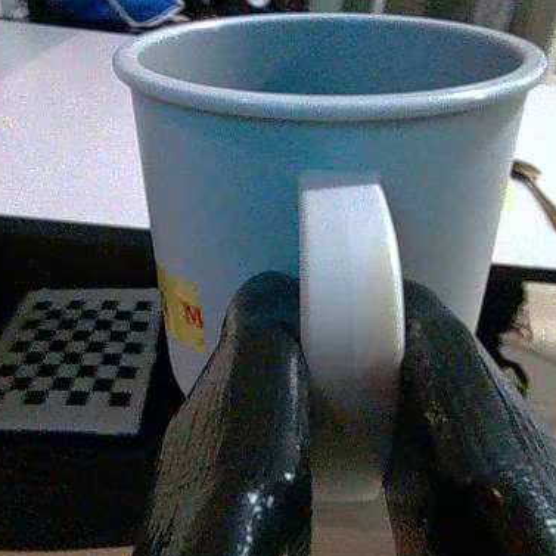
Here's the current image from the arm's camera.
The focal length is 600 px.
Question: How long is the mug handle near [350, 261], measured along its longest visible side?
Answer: 4.6 cm

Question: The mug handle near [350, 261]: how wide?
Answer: 1.2 cm

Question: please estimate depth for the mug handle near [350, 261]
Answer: 7.4 cm

